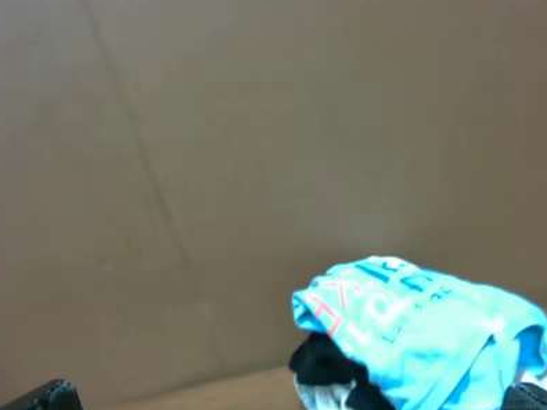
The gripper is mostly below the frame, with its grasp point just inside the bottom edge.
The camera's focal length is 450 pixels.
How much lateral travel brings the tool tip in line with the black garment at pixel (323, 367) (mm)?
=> right: 37 millimetres
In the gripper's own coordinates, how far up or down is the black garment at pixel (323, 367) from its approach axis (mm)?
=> down: 280 millimetres
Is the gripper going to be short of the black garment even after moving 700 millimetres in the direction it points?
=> no
